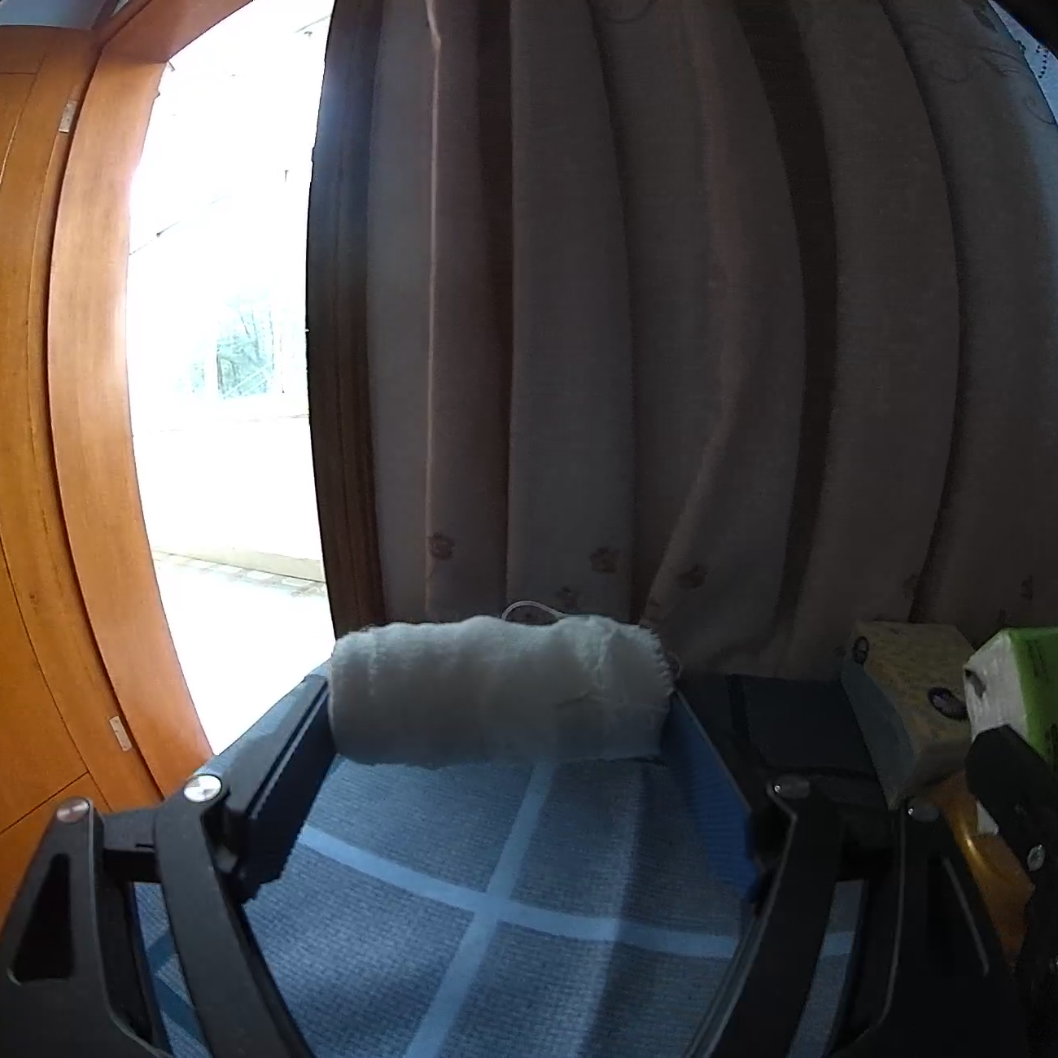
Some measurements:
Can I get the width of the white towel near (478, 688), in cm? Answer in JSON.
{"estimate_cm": 3.2}
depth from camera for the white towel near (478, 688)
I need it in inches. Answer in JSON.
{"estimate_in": 4.0}
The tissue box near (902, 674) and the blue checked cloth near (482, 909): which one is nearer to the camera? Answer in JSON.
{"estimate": "blue checked cloth"}
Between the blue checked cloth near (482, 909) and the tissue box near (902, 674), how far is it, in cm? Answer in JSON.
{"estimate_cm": 24.2}
